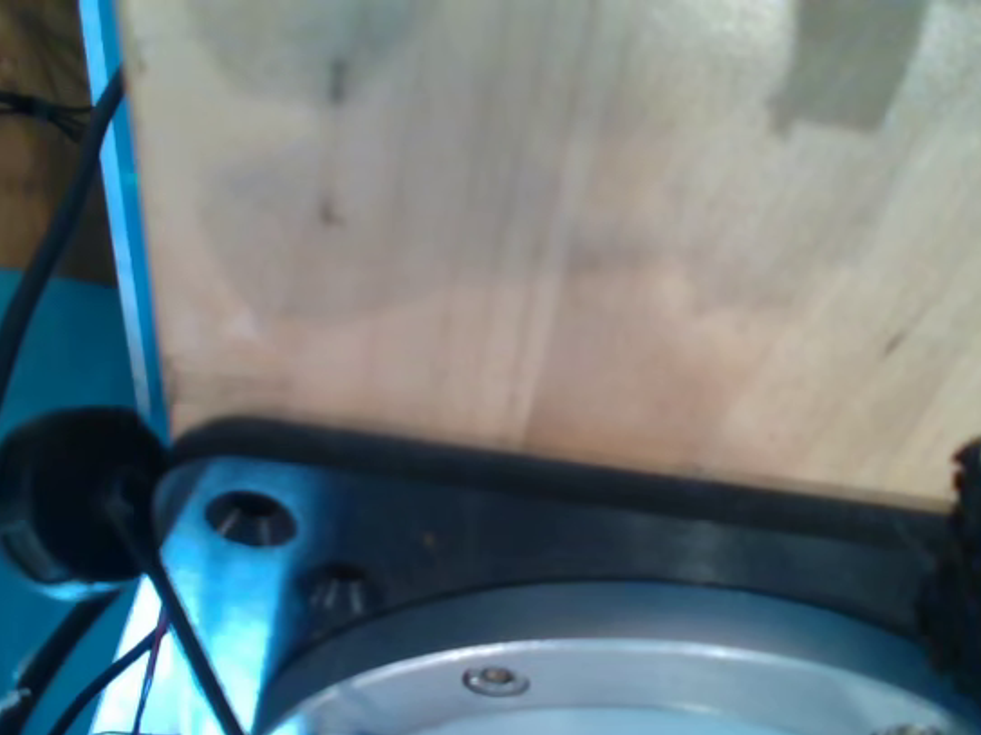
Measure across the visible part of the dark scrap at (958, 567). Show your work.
Real span ≈ 2.7 cm
Opposite edges: (958, 450), (958, 683)
Span in the image = 683 − 450 = 233 px
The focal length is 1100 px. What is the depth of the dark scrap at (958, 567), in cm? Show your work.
Distance from the camera = focal length × real span ÷ span in the image = 1100 × 2.7 ÷ 233 = 12.7 cm
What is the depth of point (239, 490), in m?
0.14
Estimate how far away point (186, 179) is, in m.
0.11
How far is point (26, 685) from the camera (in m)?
0.21
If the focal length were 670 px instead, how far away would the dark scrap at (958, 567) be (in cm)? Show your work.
Distance from the camera = focal length × real span ÷ span in the image = 670 × 2.7 ÷ 233 = 7.8 cm
